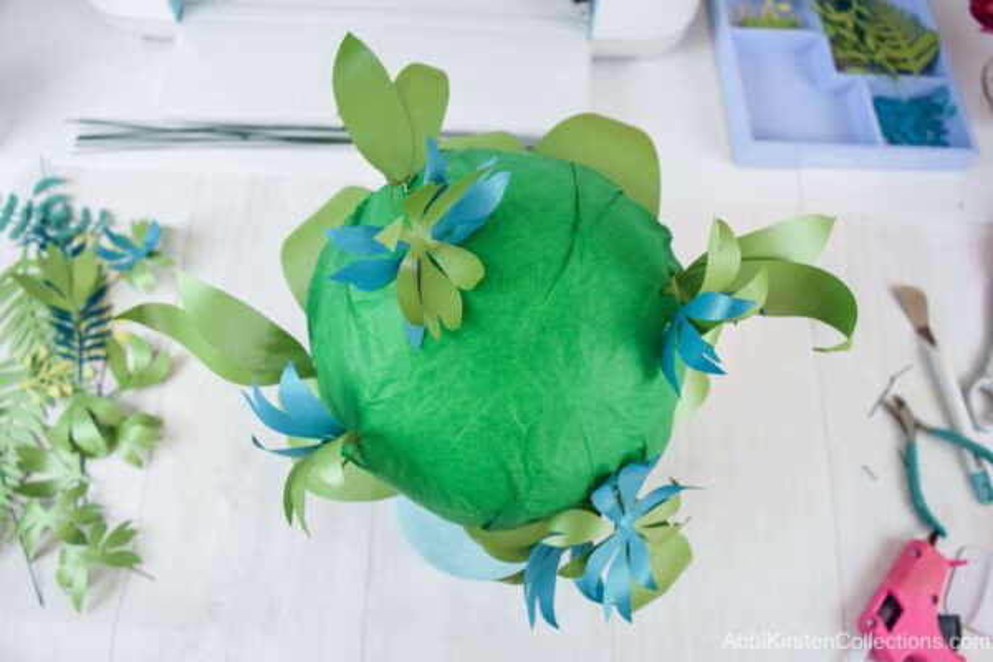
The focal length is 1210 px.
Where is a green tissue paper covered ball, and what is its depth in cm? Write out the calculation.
Location: (510, 351)
Opposite edges: (371, 470), (656, 222)
Size in the image = sqrt((656 - 371)**2 + (470 - 222)**2) = 378 px
Real size ~ 18.3 cm
Distance from the camera = focal length * real size / size in the image = 1210 * 18.3 / 378 = 58.6 cm
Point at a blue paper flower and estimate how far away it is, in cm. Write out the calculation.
Location: (441, 230)
Opposite edges: (341, 282), (507, 172)
Size in the image = sqrt((507 - 341)**2 + (282 - 172)**2) = 199 px
Real size ~ 9.1 cm
Distance from the camera = focal length * real size / size in the image = 1210 * 9.1 / 199 = 55.3 cm
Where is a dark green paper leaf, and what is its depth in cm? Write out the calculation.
Location: (373, 111)
Opposite edges: (345, 37), (402, 181)
Size in the image = sqrt((402 - 345)**2 + (181 - 37)**2) = 155 px
Real size ~ 7.5 cm
Distance from the camera = focal length * real size / size in the image = 1210 * 7.5 / 155 = 58.5 cm
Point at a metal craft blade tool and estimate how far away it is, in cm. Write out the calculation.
Location: (945, 386)
Opposite edges: (907, 287), (990, 502)
Size in the image = sqrt((990 - 907)**2 + (502 - 287)**2) = 230 px
Real size ~ 18.0 cm
Distance from the camera = focal length * real size / size in the image = 1210 * 18.0 / 230 = 94.7 cm
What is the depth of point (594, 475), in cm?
60.1
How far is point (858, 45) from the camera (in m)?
1.080
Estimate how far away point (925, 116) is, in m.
1.058
